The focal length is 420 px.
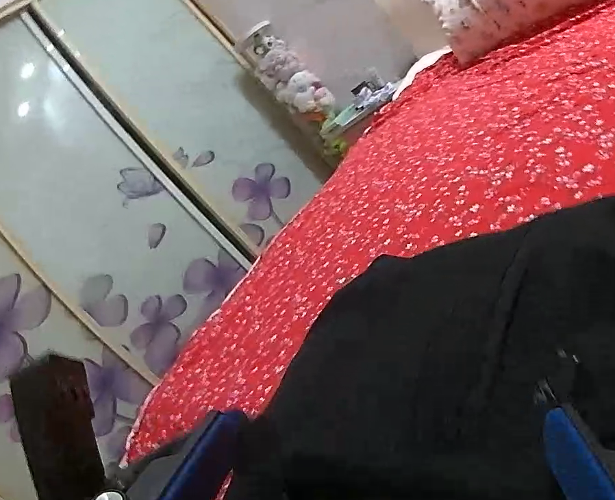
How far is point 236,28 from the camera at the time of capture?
2.371 metres

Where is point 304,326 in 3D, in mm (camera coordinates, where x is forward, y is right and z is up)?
(500, -5, -90)

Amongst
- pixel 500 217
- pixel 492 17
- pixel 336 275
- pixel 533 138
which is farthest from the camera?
pixel 492 17

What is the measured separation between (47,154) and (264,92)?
1.355 metres

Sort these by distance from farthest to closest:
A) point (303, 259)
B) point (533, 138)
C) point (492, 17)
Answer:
point (492, 17) > point (303, 259) > point (533, 138)

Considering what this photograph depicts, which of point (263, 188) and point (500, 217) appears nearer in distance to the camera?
point (500, 217)

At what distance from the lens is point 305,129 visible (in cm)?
240.6

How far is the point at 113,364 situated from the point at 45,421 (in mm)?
1626

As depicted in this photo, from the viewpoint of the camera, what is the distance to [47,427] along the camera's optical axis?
163mm

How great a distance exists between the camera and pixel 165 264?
1855 mm

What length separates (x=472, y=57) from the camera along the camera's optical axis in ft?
3.567

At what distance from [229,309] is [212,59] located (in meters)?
2.031

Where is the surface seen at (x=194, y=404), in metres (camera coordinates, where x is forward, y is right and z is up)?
(0.556, -0.166, -0.209)

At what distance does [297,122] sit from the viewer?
239.1cm

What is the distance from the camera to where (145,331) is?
1711 millimetres

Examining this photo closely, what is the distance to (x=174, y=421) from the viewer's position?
1.844 feet

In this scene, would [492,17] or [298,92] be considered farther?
[298,92]

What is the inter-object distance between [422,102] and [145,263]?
4.347ft

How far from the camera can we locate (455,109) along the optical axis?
0.814 meters

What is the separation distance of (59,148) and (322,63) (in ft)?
4.762

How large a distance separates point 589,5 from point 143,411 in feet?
4.478

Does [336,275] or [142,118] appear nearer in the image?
[336,275]

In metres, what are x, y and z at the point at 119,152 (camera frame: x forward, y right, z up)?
(1.858, -0.909, 0.475)
